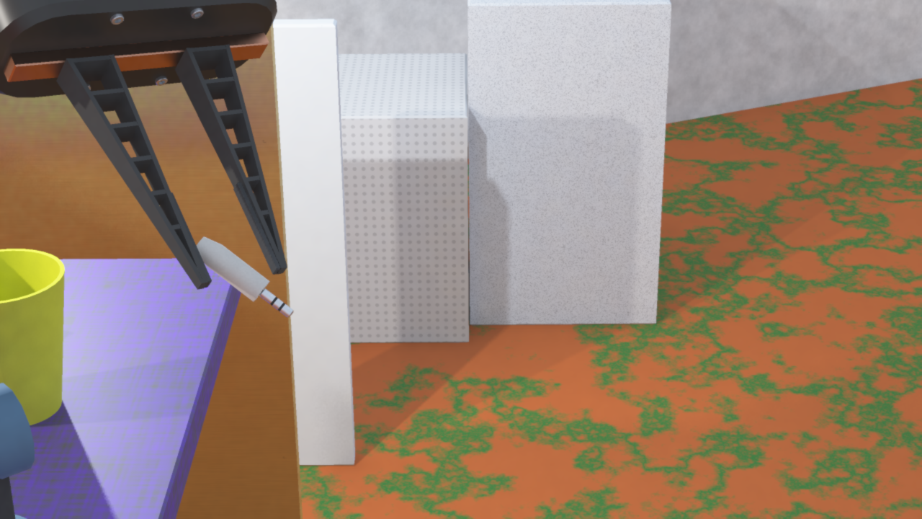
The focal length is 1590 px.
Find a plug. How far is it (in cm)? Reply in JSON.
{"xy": [238, 274], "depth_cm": 58.4}
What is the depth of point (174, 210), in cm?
58.6
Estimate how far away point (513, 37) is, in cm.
300.9
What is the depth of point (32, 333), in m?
1.083
